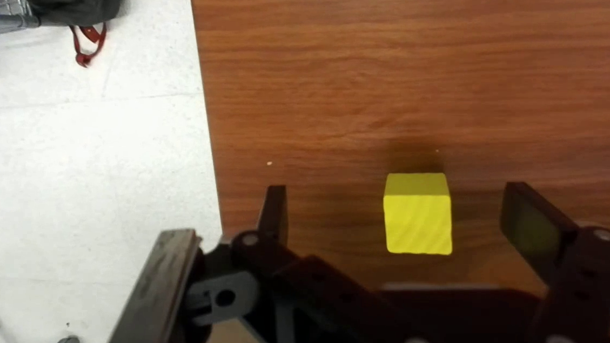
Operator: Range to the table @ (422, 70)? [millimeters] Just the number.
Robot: 199
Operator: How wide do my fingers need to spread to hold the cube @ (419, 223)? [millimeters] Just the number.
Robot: 30
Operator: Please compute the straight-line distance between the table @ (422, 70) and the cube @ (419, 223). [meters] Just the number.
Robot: 0.076
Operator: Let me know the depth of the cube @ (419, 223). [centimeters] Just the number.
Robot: 18.0
